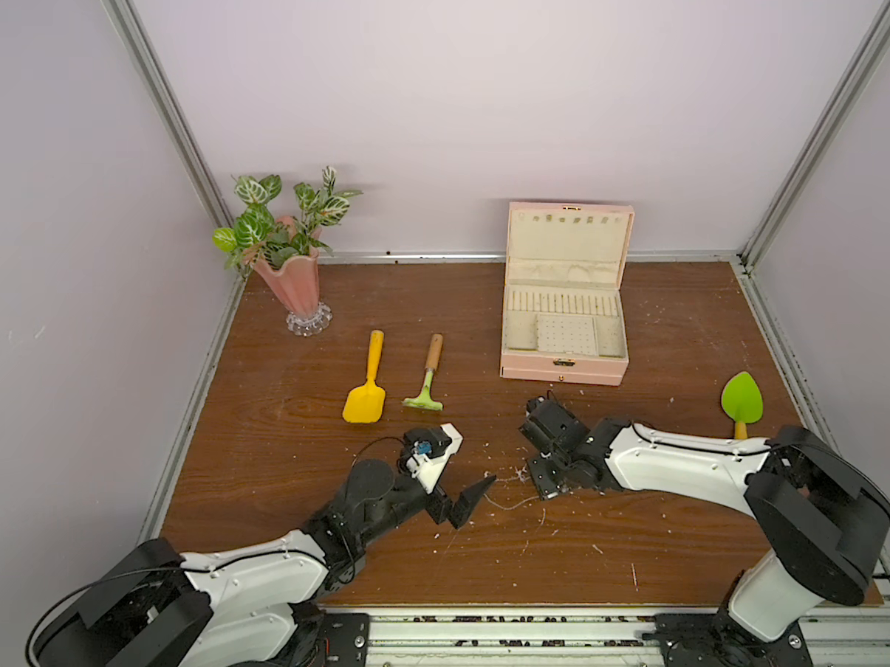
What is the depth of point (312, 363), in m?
1.066
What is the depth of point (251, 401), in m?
1.010
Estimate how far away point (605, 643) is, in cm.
76.3
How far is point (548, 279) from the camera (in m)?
1.086
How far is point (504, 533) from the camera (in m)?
0.852
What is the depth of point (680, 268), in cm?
123.8
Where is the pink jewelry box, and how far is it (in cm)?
(566, 314), 104.9 cm
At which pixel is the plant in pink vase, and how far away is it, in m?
(286, 251), 0.966 m
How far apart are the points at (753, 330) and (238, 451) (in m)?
1.037
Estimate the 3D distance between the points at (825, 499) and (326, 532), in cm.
54.2
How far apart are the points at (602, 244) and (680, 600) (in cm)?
60.2
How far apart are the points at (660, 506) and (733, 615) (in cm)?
24.1
